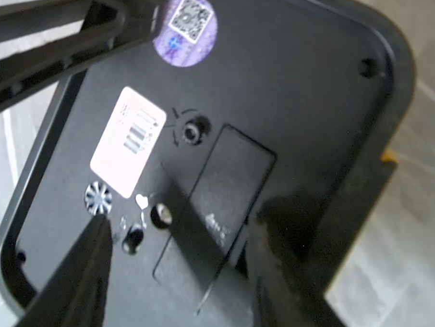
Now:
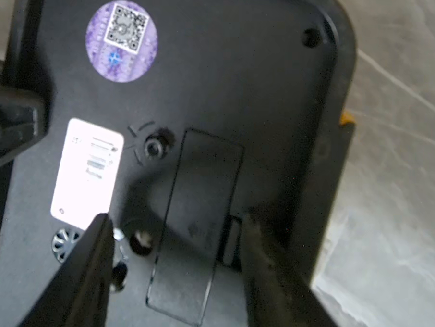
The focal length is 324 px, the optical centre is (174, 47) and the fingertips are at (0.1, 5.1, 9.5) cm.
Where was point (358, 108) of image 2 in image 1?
[433, 164]
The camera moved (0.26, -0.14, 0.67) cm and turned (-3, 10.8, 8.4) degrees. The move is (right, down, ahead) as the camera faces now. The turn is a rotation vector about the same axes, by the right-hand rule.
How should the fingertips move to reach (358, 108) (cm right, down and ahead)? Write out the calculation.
Same point in image 1: (433, 164)
Lens distortion: small
Corrected for the turn = (433, 164) rotated by (3, -10.8, -8.4) degrees = (353, 103)
Disparity in x = 353 - 358 = -5 px, too small to triangulate
Depth by eye ~ 12.0 cm
Right of the camera ~ 6.8 cm
Down from the camera ~ 2.1 cm
From the fingertips = (right, down, depth) - fingertips = (6.8, 2.1, 12.0) - (0.1, 5.1, 9.5) = (6.7, -3.0, 2.5) cm
Between the fingers? no
